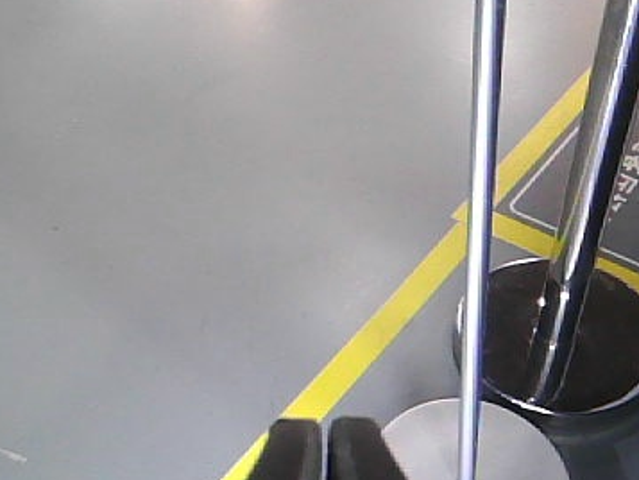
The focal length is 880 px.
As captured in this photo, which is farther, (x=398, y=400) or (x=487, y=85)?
(x=398, y=400)

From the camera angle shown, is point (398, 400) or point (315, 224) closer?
point (398, 400)

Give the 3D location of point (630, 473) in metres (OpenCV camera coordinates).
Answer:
(0.424, 0.318, 1.196)

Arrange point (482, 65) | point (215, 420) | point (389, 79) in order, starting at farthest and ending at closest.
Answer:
point (389, 79), point (215, 420), point (482, 65)

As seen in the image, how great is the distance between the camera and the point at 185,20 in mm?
2029

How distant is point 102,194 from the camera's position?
1.606 metres

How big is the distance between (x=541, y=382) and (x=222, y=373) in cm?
45.4

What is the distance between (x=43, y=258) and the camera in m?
1.497

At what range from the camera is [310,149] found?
1.644m

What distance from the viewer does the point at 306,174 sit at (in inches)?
62.76

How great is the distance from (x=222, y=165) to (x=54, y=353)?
481 millimetres

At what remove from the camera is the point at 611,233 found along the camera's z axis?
1.541 metres

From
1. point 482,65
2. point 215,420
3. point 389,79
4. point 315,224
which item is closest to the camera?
point 482,65

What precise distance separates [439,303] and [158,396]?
0.441 m

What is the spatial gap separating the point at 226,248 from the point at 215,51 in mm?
617

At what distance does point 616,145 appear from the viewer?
3.263 feet

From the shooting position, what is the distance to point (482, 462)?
3.750 feet

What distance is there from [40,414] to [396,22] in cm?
113.6

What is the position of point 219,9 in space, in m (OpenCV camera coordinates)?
(-0.227, -0.527, 2.046)

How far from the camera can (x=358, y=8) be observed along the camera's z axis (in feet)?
6.531

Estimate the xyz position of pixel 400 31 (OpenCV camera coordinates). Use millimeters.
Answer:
(174, -446, 1903)

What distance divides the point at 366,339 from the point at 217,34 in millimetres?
940
